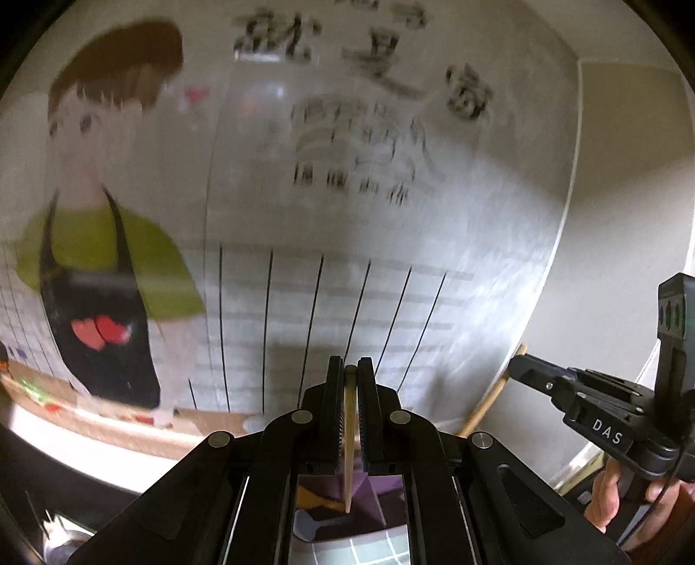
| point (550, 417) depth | 257 millimeters |
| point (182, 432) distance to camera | 261 millimeters |
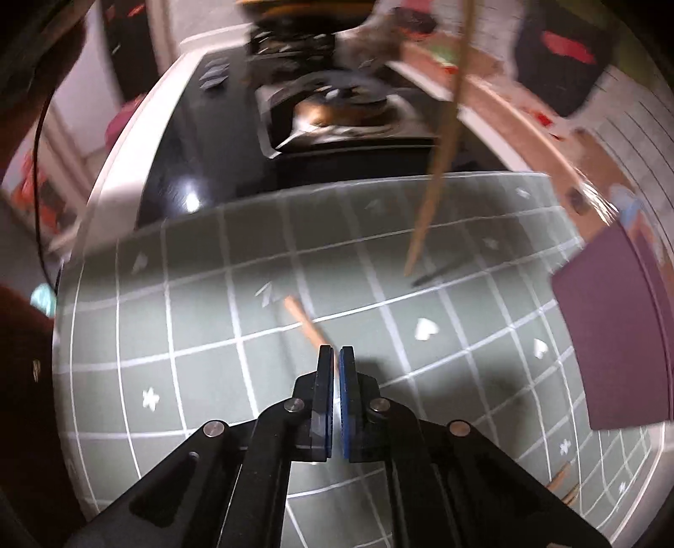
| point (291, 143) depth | 209 millimeters |
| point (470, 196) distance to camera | 214 millimeters |
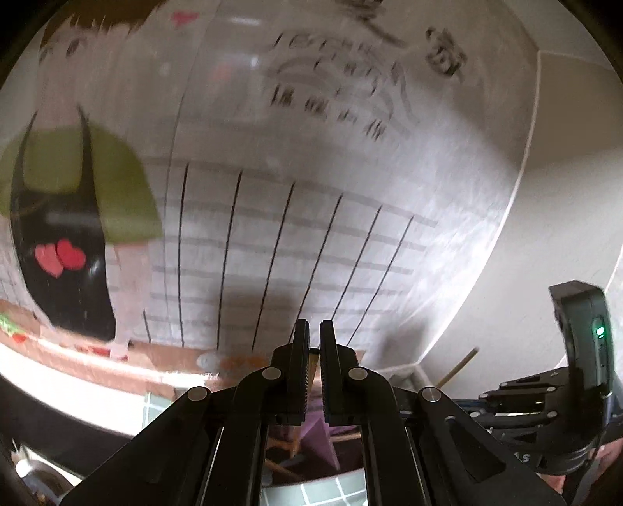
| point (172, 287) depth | 189 millimeters |
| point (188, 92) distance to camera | 115 millimeters |
